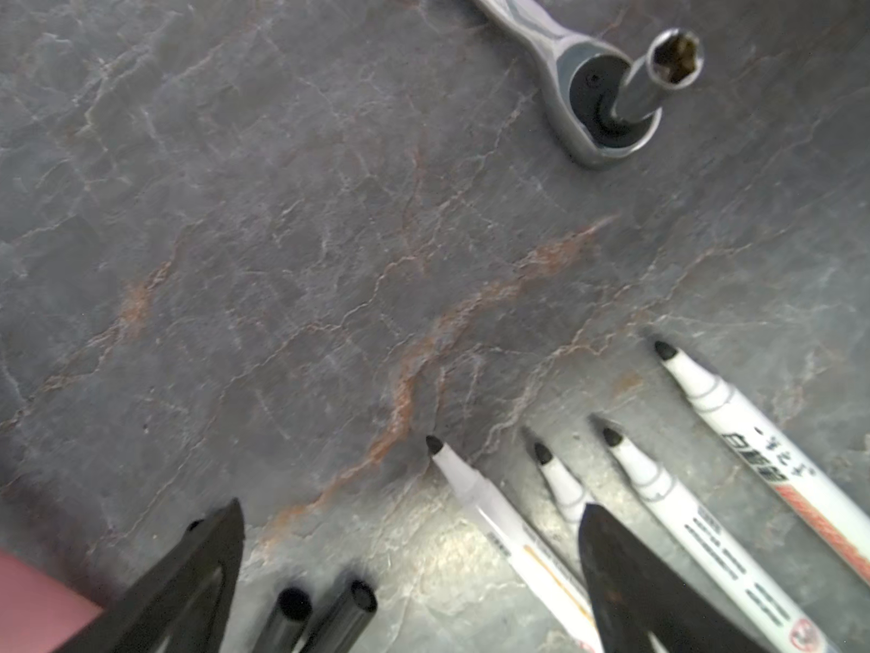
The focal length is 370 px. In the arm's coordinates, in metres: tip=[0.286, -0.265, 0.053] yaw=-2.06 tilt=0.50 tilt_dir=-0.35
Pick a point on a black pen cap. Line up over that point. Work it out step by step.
Black pen cap: pixel (346, 620)
Where the gripper would land: (409, 467)
Offset right in the picture ≈ -0.023 m
Offset up in the picture ≈ -0.052 m
Picture right, in the arm's axes = (cos(yaw), sin(yaw)) = (cos(-2.06), sin(-2.06)) = (-0.470, -0.883)
Picture up, in the arm's axes = (-sin(yaw), cos(yaw)) = (0.883, -0.470)
Move = offset right × picture right + offset up × picture up = -0.023 × (-0.470, -0.883) + (-0.052) × (0.883, -0.470) = (-0.035, 0.045) m
Target = tip + move = (0.286, -0.265) + (-0.035, 0.045) = (0.251, -0.220) m
Length of the move = √((-0.035)² + 0.045²) = 0.057 m
Lined up before the move (within 0.02 m)? 0.057 ≥ 0.02, so no
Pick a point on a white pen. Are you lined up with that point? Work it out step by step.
White pen: pixel (774, 456)
Where the gripper would land: (409, 467)
Offset right in the picture ≈ 0.116 m
Offset up in the picture ≈ 0.010 m
Picture right, in the arm's axes = (cos(yaw), sin(yaw)) = (cos(-2.06), sin(-2.06)) = (-0.470, -0.883)
Picture up, in the arm's axes = (-sin(yaw), cos(yaw)) = (0.883, -0.470)
Move = offset right × picture right + offset up × picture up = 0.116 × (-0.470, -0.883) + 0.010 × (0.883, -0.470) = (-0.046, -0.107) m
Target = tip + move = (0.286, -0.265) + (-0.046, -0.107) = (0.240, -0.372) m
Length of the move = √((-0.046)² + (-0.107)²) = 0.116 m
Lined up (within 0.02 m)? 0.116 ≥ 0.02, so no
